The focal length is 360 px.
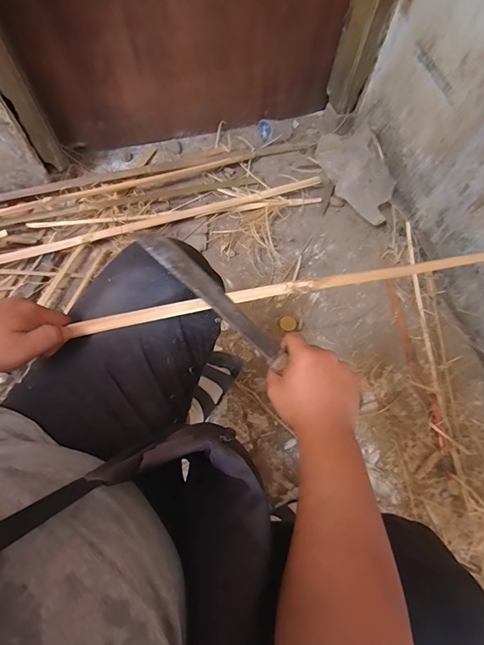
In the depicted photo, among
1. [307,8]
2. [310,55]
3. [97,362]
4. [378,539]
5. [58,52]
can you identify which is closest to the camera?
[378,539]

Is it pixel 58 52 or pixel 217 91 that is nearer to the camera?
pixel 58 52

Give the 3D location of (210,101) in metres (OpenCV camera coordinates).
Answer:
(-0.088, -0.626, 1.020)

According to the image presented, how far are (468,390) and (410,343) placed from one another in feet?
0.520

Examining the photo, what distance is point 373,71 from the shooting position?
0.969 m

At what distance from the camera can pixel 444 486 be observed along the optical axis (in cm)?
73.3

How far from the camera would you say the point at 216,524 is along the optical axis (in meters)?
0.334

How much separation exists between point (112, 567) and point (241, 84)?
1.131 meters

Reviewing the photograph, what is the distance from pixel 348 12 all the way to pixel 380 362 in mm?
883

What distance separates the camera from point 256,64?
38.35 inches

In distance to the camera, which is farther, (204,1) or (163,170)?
(163,170)

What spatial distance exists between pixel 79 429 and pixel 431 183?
93.0 centimetres

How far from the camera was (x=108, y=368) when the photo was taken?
1.323 feet

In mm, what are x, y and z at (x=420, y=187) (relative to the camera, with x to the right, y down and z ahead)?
(459, -348, 925)

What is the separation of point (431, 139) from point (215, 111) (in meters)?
0.588

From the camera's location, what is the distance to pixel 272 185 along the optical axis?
1.021 meters

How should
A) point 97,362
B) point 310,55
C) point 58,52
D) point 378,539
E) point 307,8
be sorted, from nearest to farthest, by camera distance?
point 378,539, point 97,362, point 58,52, point 307,8, point 310,55

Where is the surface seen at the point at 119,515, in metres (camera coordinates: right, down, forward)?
(-0.100, 0.157, 0.292)

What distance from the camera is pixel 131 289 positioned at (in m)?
0.431

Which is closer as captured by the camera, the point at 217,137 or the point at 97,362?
the point at 97,362

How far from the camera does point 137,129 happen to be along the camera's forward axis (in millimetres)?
1025

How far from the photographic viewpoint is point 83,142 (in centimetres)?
102.8

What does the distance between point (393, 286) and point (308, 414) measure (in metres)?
0.671
